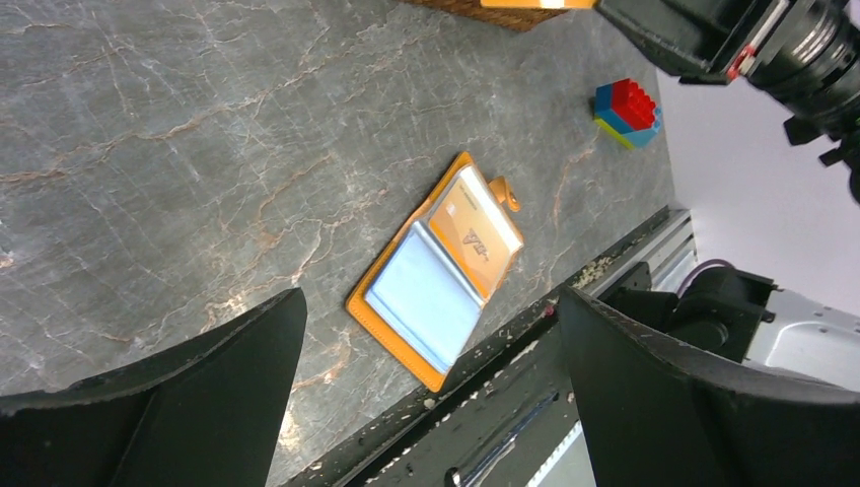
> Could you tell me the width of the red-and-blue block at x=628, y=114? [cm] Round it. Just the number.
6
